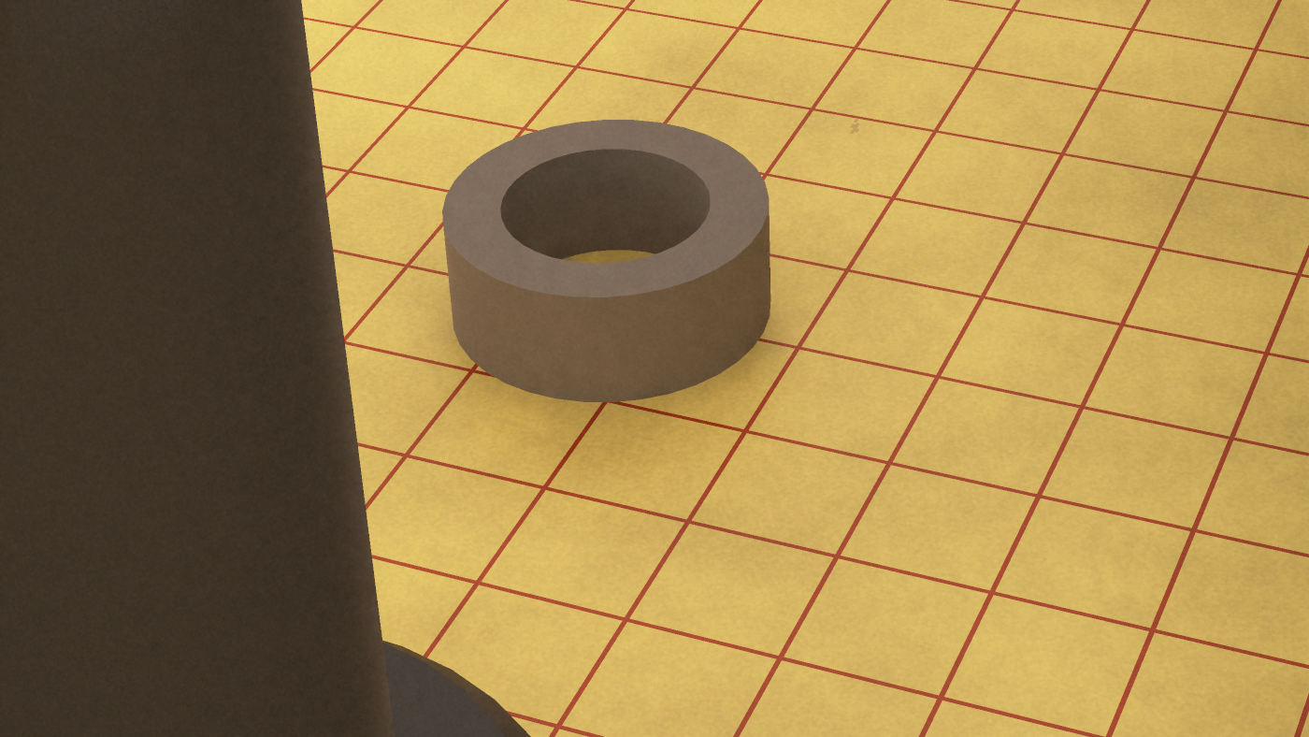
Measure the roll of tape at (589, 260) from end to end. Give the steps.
Actual size ~ 4.8 cm
Edges: (447, 263), (769, 258)
Apparent size = sqrt((769 - 447)**2 + (263 - 258)**2) = 322 px
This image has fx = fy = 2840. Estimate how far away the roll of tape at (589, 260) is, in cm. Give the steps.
Depth = focal length * actual size / apparent size = 2840 * 4.8 / 322 = 42.3 cm
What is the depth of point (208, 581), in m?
0.253
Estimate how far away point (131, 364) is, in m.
0.236
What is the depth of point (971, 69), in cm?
49.7
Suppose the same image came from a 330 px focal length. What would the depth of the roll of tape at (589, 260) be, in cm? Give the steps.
Depth = focal length * actual size / apparent size = 330 * 4.8 / 322 = 4.9 cm
